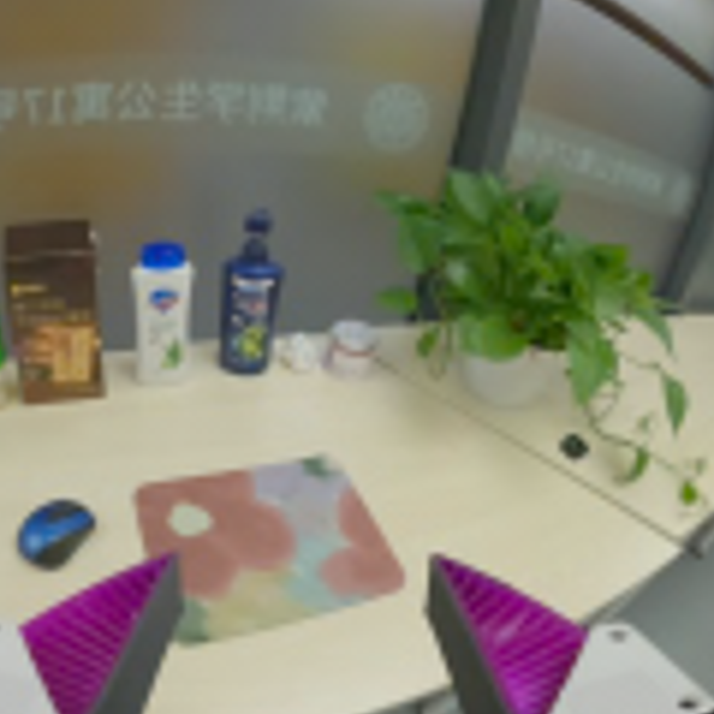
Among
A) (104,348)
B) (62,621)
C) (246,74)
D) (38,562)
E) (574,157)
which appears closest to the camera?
(62,621)

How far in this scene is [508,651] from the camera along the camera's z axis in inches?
4.05

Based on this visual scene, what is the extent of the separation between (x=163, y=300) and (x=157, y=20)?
404 millimetres

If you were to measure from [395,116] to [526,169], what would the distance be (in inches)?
12.77

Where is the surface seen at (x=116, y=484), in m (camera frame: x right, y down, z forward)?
(-0.274, 0.147, 0.541)

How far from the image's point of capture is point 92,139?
0.64 meters

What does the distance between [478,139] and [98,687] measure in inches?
36.28

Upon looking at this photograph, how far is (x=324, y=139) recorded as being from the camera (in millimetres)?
791

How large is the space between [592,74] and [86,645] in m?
1.18

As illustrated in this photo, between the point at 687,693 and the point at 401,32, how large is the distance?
877mm

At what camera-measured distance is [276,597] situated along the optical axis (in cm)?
47.3

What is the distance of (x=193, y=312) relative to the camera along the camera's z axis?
2.882ft

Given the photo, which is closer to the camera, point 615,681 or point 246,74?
point 615,681

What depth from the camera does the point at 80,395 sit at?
2.071 ft

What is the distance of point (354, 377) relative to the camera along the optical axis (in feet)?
2.62

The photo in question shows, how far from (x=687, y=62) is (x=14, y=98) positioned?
1.43 meters

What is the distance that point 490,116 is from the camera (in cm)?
80.3

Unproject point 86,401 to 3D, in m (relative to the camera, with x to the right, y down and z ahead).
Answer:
(-0.365, 0.060, 0.638)

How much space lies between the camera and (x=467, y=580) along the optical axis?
14.1 cm

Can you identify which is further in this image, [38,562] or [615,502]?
[615,502]

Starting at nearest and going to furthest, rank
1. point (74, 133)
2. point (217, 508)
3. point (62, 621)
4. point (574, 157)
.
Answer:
point (62, 621), point (217, 508), point (74, 133), point (574, 157)

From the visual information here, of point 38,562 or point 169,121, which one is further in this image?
point 169,121

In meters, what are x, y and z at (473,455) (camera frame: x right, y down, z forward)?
(0.167, 0.138, 0.720)
